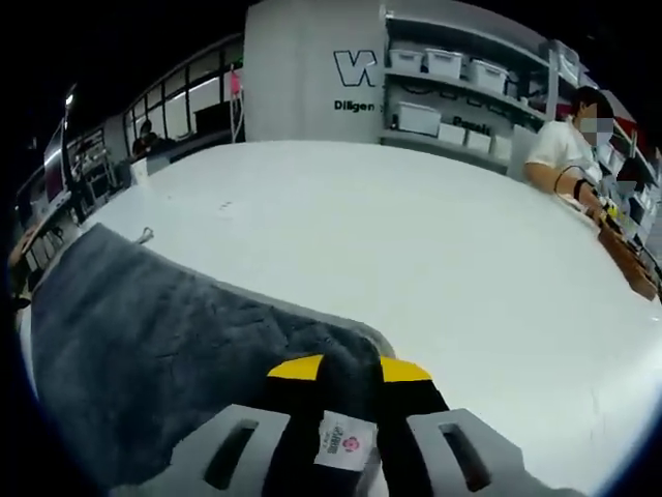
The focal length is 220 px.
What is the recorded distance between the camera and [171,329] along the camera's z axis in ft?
0.415

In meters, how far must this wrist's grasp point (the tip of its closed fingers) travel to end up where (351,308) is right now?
0.041

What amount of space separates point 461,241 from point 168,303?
0.324 m

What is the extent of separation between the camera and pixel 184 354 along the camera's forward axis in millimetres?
114

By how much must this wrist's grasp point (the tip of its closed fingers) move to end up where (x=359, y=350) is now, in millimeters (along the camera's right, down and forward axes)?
(0, 4, 2)

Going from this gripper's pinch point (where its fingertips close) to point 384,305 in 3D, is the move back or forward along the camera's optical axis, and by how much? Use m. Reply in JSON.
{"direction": "forward", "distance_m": 0.040}

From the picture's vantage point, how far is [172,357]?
109 millimetres

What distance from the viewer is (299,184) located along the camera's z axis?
367mm

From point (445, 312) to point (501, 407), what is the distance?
3.67 inches

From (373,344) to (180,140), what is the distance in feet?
9.826

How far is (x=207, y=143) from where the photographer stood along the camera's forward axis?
189.0 cm

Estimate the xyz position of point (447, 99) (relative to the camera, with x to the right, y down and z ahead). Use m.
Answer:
(1.100, -1.642, 1.643)

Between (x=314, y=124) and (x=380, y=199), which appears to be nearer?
(x=380, y=199)

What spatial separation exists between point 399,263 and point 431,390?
0.146 metres

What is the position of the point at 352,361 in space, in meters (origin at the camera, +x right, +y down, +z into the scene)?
(0.006, 0.062, 0.119)

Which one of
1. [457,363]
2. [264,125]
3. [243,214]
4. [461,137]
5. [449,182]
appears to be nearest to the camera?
[457,363]

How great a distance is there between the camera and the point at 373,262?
208mm

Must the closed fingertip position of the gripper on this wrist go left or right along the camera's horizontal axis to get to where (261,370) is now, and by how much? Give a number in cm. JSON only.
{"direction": "left", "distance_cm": 6.2}

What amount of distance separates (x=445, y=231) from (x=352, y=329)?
19.0cm

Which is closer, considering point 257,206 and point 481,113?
point 257,206

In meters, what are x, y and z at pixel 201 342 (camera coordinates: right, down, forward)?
(-0.100, 0.060, 0.124)

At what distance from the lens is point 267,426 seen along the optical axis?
0.168 feet

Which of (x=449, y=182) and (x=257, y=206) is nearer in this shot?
(x=257, y=206)

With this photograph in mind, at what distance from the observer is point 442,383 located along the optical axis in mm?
115

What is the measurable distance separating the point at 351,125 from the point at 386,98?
0.509 meters

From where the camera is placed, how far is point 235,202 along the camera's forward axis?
314mm

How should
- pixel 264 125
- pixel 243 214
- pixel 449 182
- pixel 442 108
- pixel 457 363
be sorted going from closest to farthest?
1. pixel 457 363
2. pixel 243 214
3. pixel 449 182
4. pixel 442 108
5. pixel 264 125
